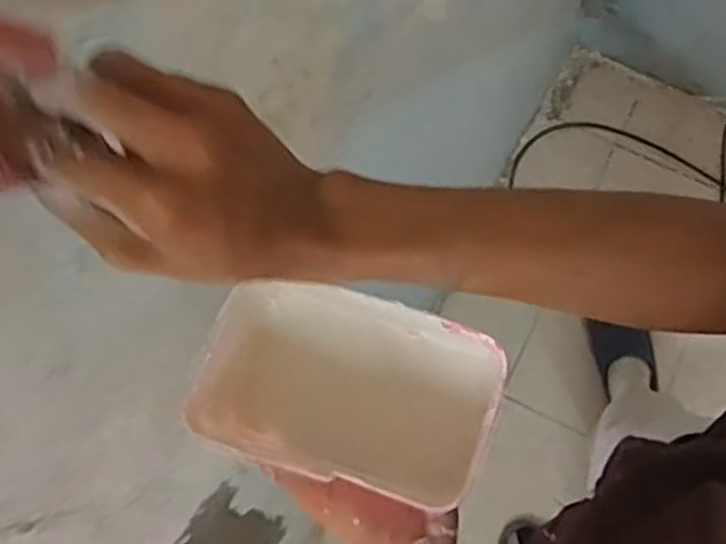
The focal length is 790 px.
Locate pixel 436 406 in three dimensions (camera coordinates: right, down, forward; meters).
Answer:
(0.055, 0.091, 0.579)

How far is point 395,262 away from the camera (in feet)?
1.287

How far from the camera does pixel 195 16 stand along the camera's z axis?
536 mm

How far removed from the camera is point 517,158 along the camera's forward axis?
1747mm

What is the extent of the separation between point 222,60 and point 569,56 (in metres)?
1.288

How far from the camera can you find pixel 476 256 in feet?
1.297

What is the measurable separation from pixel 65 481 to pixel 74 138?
0.440 m

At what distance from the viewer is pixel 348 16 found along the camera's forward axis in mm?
722

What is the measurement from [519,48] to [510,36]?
3.8 cm

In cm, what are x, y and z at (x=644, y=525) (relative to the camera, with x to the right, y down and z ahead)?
(18.5, 16.4, 52.6)

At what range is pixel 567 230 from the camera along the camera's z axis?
395mm

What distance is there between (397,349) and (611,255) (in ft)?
0.738

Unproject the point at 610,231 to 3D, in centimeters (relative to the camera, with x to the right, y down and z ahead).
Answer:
(12.6, -2.0, 39.3)

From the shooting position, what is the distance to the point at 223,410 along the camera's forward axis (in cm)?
59.2

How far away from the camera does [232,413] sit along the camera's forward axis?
594 mm

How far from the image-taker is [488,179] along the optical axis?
1.691m
